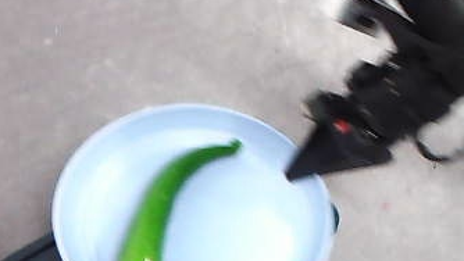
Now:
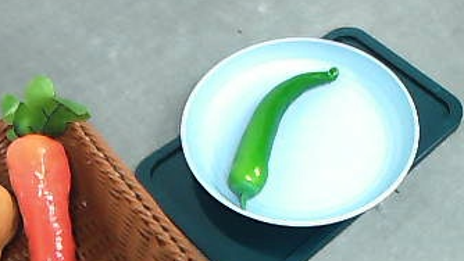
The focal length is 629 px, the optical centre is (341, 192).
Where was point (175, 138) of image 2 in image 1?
[44, 234]
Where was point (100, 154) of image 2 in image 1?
out of view
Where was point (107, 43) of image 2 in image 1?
out of view
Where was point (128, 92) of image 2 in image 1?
out of view
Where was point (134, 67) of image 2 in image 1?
[4, 161]
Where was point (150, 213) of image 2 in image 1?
out of view
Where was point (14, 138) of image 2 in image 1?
out of view
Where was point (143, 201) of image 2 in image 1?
out of view
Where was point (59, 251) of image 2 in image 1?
out of view
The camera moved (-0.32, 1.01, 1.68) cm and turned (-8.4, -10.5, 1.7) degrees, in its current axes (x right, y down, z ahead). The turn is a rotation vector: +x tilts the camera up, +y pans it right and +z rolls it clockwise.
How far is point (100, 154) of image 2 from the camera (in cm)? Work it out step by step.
Match in image 1: out of view, so can't triangulate
Estimated depth ≈ 46.8 cm
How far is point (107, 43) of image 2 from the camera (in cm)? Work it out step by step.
Match in image 1: out of view, so can't triangulate
Estimated depth ≈ 61.7 cm
